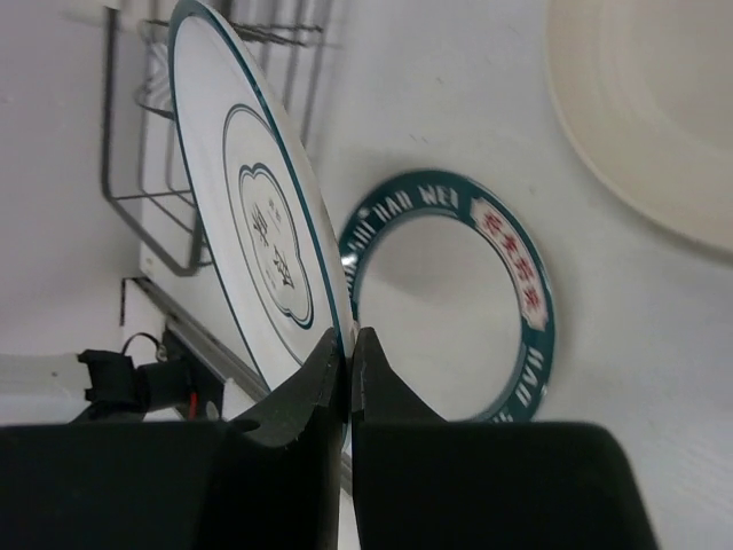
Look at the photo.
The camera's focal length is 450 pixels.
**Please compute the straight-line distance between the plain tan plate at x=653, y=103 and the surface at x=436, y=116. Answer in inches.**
4.9

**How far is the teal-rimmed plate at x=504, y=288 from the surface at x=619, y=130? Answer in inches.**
3.8

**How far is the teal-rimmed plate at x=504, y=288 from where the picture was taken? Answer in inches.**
10.2

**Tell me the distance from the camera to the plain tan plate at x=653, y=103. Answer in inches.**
7.9

